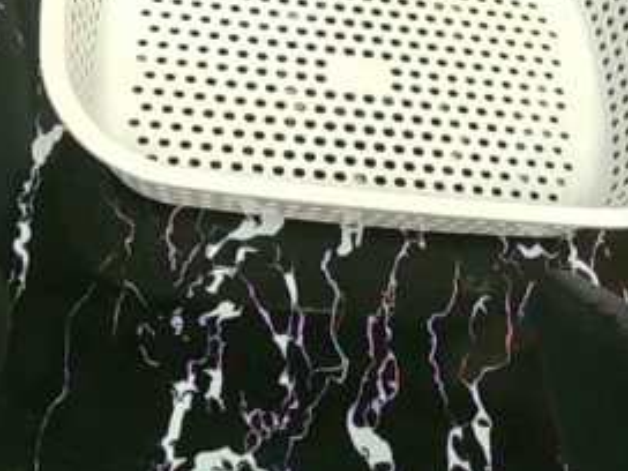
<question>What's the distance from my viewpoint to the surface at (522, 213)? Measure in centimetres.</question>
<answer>44.1 centimetres</answer>
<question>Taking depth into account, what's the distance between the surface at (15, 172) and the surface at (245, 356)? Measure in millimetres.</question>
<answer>160 millimetres</answer>
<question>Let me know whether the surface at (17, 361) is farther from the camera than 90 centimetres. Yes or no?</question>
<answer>no</answer>
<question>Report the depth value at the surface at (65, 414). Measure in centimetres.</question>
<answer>44.7 centimetres</answer>
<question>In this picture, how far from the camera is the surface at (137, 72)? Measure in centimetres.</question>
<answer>51.3 centimetres</answer>
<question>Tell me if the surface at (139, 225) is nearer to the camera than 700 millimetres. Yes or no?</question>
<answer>yes</answer>
